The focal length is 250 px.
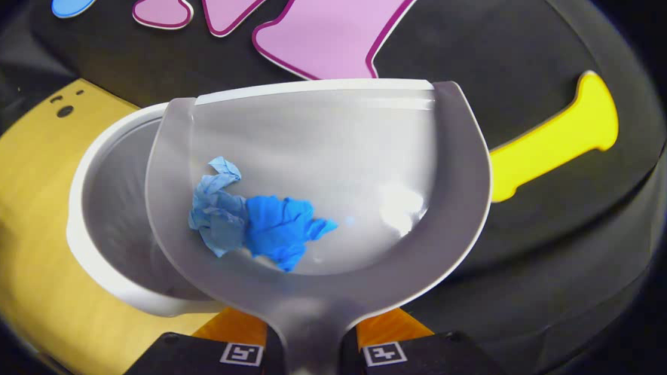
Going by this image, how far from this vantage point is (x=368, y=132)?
6.00 inches

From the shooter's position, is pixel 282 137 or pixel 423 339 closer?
pixel 423 339

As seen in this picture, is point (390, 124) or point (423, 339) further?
point (390, 124)

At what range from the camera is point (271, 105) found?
146 mm

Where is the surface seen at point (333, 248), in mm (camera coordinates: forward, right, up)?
(146, 1, -43)

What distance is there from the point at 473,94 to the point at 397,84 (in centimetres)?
14.7

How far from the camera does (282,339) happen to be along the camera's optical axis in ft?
0.264

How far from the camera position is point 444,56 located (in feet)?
0.646

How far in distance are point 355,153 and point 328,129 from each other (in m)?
0.024

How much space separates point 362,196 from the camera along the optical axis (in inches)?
6.01

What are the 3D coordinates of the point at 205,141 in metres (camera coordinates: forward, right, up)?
(0.151, -0.090, 0.037)

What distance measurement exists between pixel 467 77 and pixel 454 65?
22 millimetres

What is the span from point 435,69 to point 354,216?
0.655ft

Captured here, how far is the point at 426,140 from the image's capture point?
15.5cm

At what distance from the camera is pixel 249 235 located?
0.462 feet

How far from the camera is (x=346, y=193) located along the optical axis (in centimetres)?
15.2

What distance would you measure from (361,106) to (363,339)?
0.148 meters

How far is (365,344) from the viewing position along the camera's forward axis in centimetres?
7.7

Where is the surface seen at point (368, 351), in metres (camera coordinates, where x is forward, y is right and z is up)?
(0.068, 0.015, -0.068)

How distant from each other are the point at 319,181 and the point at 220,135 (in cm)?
7.8
